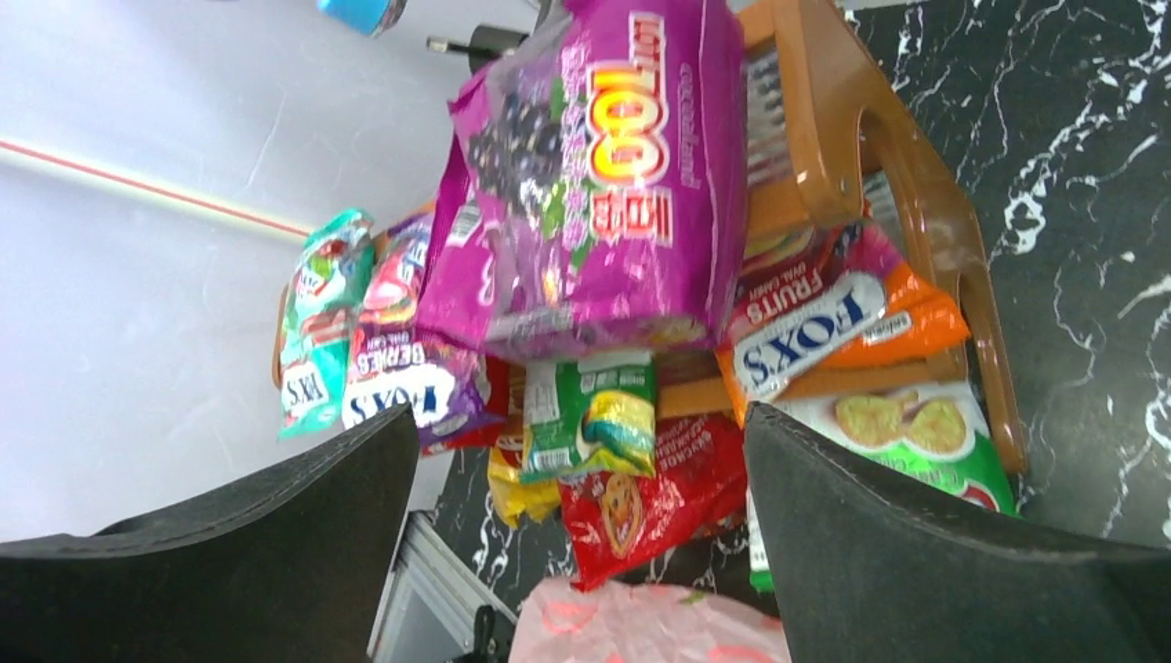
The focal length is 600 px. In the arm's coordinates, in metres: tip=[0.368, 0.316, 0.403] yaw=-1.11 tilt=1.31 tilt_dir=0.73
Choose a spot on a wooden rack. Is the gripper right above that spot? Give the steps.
Wooden rack: pixel (829, 123)
Going straight down, the gripper lands at: (968, 488)
Offset right in the image: about 0.044 m (measured in the arm's xy plane; from this camera angle, the point appears left of the landing spot)
Offset up in the image: about 0.110 m
Image right, in the arm's axes = (cos(yaw), sin(yaw)) = (cos(-1.11), sin(-1.11)) = (0.445, -0.896)
Image up, in the arm's axes = (-sin(yaw), cos(yaw)) = (0.896, 0.445)
Move = offset right * image right + offset up * image up = 0.044 * (0.445, -0.896) + 0.110 * (0.896, 0.445) = (0.118, 0.010) m
Goal = tip + move = (0.368, 0.316) + (0.118, 0.010) = (0.486, 0.326) m
Distance to move = sqrt(0.118^2 + 0.010^2) = 0.118 m
Lined up (within 0.02 m)? 0.118 >= 0.02, so no
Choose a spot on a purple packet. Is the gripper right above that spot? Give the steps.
Purple packet: pixel (608, 167)
Going straight down, the gripper lands at: (968, 488)
Offset right in the image: about -0.007 m
Offset up in the image: about 0.085 m
Image right, in the arm's axes = (cos(yaw), sin(yaw)) = (cos(-1.11), sin(-1.11)) = (0.445, -0.896)
Image up, in the arm's axes = (-sin(yaw), cos(yaw)) = (0.896, 0.445)
Move = offset right * image right + offset up * image up = -0.007 * (0.445, -0.896) + 0.085 * (0.896, 0.445) = (0.073, 0.044) m
Goal = tip + move = (0.368, 0.316) + (0.073, 0.044) = (0.441, 0.360) m
Distance to move = sqrt(0.073^2 + 0.044^2) = 0.085 m
Lined up (within 0.02 m)? 0.085 >= 0.02, so no
